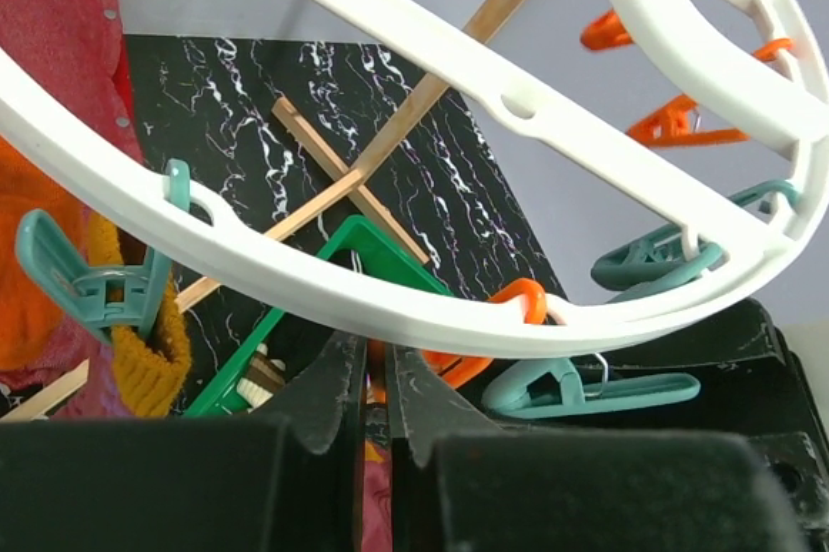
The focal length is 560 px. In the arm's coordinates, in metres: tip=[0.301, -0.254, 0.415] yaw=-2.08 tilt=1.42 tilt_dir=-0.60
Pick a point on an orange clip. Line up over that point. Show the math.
Orange clip: pixel (457, 368)
Where the gripper would land: (142, 498)
Offset right in the image ≈ 0.020 m
Offset up in the image ≈ -0.009 m (measured parallel to the ground, though from here the point appears above the landing spot)
Image right, in the arm's axes = (cos(yaw), sin(yaw)) = (cos(-2.08), sin(-2.08)) = (-0.487, -0.873)
Image up, in the arm's axes = (-sin(yaw), cos(yaw)) = (0.873, -0.487)
Move = offset right × image right + offset up × image up = 0.020 × (-0.487, -0.873) + (-0.009) × (0.873, -0.487) = (-0.018, -0.013) m
Target = tip + move = (0.301, -0.254) + (-0.018, -0.013) = (0.283, -0.267) m
Length of the move = √((-0.018)² + (-0.013)²) = 0.022 m
Already lined up (within 0.02 m)? 0.022 ≥ 0.02, so no
